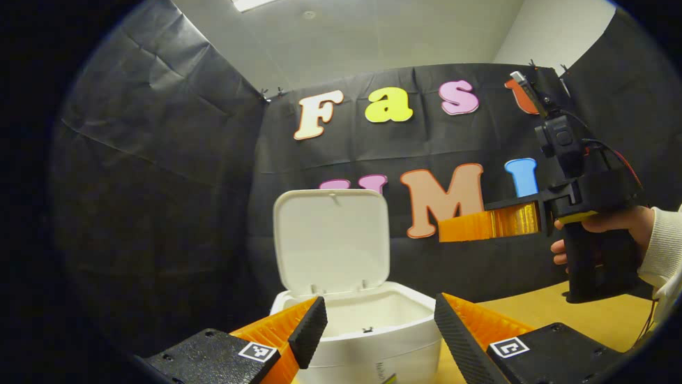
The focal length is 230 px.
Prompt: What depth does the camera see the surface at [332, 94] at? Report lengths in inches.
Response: ~41.0 in.

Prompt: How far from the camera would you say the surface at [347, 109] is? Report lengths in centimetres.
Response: ~98.8 cm.

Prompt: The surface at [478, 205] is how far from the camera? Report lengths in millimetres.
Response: ~712 mm.

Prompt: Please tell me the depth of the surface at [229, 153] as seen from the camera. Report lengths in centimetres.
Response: ~87.0 cm.

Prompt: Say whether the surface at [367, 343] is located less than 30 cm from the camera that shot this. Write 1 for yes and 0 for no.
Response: 1

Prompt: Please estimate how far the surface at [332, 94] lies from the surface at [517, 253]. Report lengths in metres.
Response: ~1.195 m.

